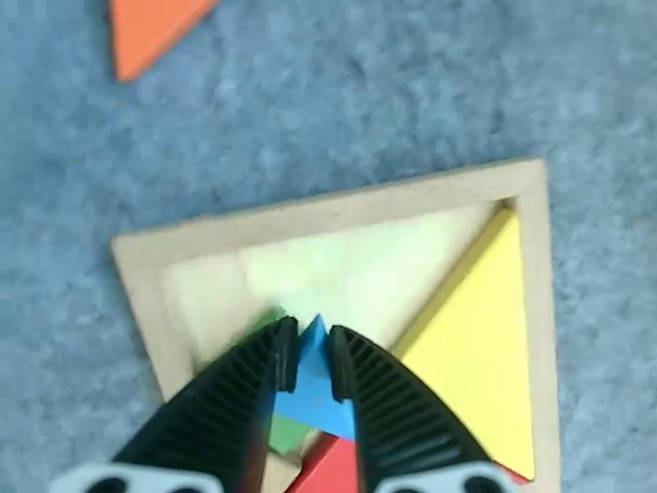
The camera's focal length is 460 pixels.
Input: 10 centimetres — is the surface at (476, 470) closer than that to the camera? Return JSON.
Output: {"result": true}
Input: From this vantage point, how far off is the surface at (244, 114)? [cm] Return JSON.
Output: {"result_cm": 12.4}
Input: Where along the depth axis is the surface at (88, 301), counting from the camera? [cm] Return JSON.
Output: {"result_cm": 13.3}
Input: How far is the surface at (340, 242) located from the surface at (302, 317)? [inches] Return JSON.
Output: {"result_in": 1.0}
